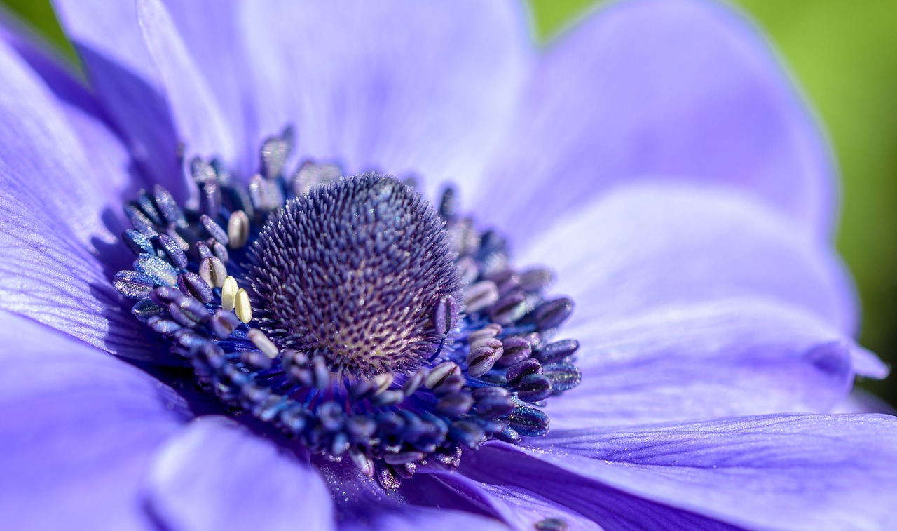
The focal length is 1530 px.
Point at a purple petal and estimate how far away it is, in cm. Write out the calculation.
Position in the image: (688, 255)
Edge pixels: (535, 242), (844, 271)
Size in pixels = sqrt((844 - 535)**2 + (271 - 242)**2) = 310 px
Real size ~ 1.9 cm
Distance = focal length * real size / size in pixels = 1530 * 1.9 / 310 = 9.4 cm
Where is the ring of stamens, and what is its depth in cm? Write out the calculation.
Position in the image: (325, 332)
Edge pixels: (127, 231), (565, 389)
Size in pixels = sqrt((565 - 127)**2 + (389 - 231)**2) = 466 px
Real size ~ 2.3 cm
Distance = focal length * real size / size in pixels = 1530 * 2.3 / 466 = 7.6 cm
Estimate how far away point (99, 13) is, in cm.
8.6
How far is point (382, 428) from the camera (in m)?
0.073
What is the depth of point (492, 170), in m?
0.100
